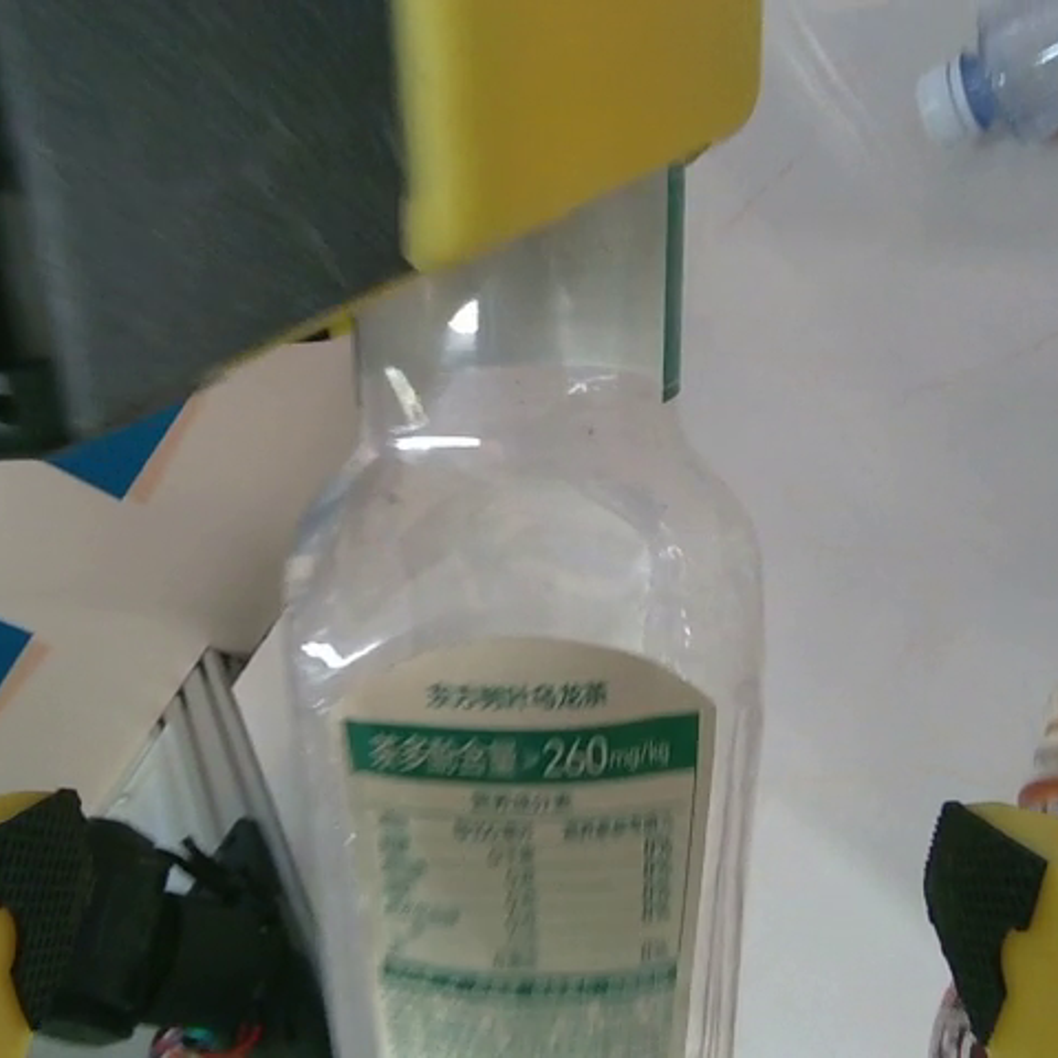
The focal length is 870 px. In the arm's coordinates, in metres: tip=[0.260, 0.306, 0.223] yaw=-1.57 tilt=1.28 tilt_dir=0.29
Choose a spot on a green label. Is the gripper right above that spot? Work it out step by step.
Green label: pixel (523, 752)
Going straight down, the gripper lands at: (527, 846)
Error right in the image ~ 0.006 m
Error up in the image ~ 0.007 m
Image right, in the arm's axes = (cos(yaw), sin(yaw)) = (cos(-1.57), sin(-1.57)) = (0.001, -1.000)
Image up, in the arm's axes = (-sin(yaw), cos(yaw)) = (1.000, 0.001)
Move = error right * image right + error up * image up = 0.006 * (0.001, -1.000) + 0.007 * (1.000, 0.001) = (0.007, -0.006) m
New position = tip + move = (0.260, 0.306) + (0.007, -0.006) = (0.267, 0.300) m
Length of the move = sqrt(0.007**2 + (-0.006)**2) = 0.009 m
Lined up (within 0.02 m)? 0.009 < 0.02, so yes
